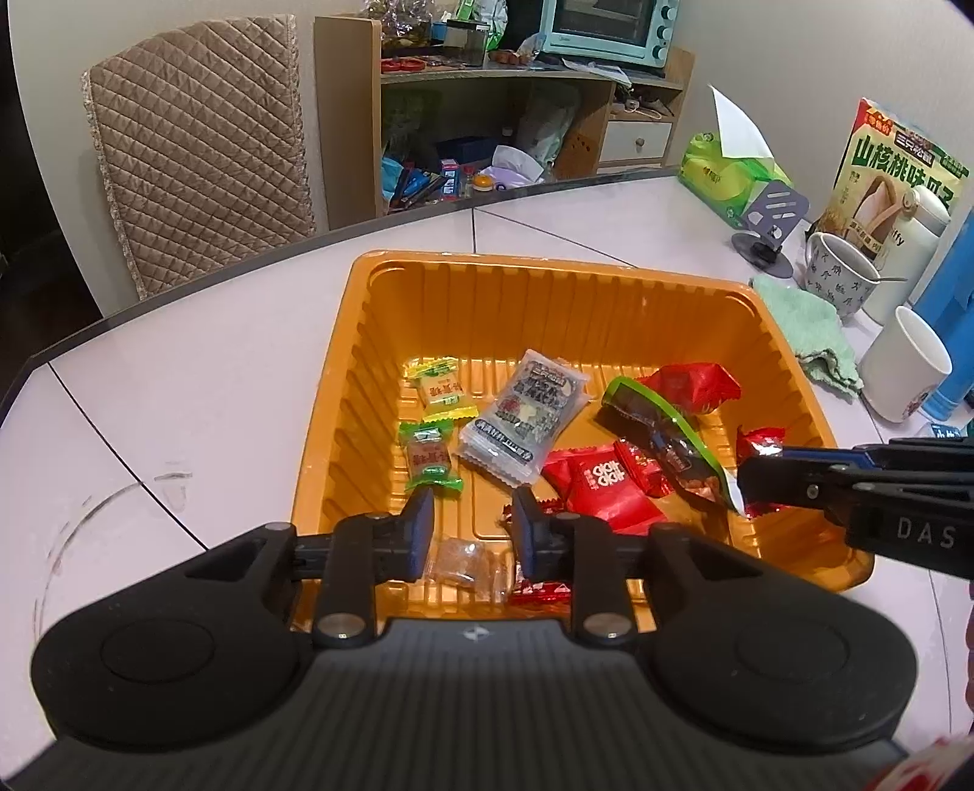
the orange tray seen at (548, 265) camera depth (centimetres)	27
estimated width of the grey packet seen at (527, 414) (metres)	0.04
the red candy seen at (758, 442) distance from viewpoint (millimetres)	159
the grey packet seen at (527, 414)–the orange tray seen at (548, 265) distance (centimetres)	9
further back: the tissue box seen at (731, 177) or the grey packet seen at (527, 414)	tissue box
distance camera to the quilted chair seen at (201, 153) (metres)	0.68
